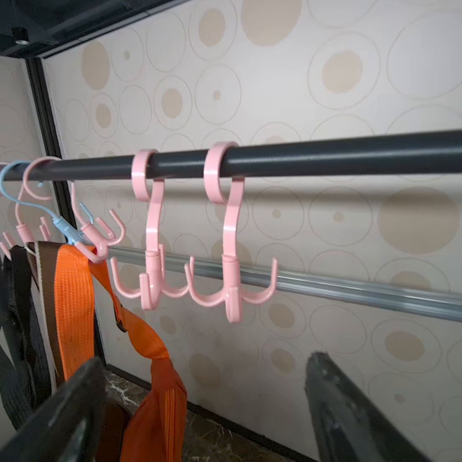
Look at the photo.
1. How far do you have to raise or lower the gripper, in its own frame, to point straight at the orange strap?
39.1 centimetres down relative to the gripper axis.
2. Does reaching the orange strap mean moving the hand left or right?
left
3. How far forward is the orange strap, measured from the fingertips along where the gripper points?
About 18.4 centimetres, forward only.
